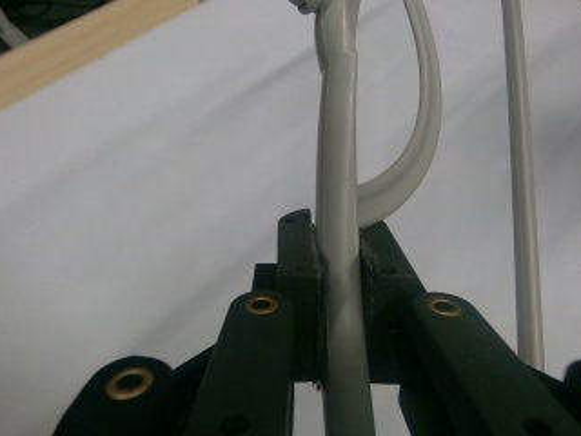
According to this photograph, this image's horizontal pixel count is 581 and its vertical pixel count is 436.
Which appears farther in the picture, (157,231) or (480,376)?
(157,231)

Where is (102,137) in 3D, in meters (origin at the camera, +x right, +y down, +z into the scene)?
(-0.143, -0.062, 0.299)

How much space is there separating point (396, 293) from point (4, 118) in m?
0.35

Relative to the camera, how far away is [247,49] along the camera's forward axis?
0.35 meters

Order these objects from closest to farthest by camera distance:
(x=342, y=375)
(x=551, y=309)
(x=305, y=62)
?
(x=342, y=375) < (x=551, y=309) < (x=305, y=62)

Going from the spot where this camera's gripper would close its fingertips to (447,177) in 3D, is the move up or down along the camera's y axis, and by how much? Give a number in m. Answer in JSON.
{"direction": "up", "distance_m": 0.036}

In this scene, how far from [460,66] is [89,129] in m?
0.32

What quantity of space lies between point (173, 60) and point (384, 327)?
0.33 metres

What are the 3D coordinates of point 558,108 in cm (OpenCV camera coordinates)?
(22.2, -9.1, 32.2)

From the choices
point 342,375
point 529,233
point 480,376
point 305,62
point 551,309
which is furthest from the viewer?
point 305,62

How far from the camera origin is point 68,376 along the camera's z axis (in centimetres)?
21.5

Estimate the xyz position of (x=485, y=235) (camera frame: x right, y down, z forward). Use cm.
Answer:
(13.1, 1.2, 26.3)

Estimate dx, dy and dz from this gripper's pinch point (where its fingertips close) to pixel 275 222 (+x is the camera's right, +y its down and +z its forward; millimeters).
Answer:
(-22, -3, 152)

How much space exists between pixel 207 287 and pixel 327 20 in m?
0.17

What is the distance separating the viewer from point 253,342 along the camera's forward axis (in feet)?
0.21

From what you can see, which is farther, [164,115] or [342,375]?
[164,115]

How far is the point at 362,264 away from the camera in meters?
0.09

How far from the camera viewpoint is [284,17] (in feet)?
1.23

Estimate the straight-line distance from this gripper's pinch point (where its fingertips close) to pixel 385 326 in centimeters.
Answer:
3.7

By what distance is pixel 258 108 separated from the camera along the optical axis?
31.6cm

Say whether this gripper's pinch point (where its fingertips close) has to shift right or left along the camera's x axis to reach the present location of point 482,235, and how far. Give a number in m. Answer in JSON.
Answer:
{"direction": "right", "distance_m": 0.117}

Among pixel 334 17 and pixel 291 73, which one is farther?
pixel 291 73

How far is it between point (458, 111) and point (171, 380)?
0.32m

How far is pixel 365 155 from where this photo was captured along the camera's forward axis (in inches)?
11.59

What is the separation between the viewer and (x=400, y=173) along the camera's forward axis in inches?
4.35

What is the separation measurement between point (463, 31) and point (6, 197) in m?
0.41

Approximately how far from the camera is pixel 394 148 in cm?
29.8
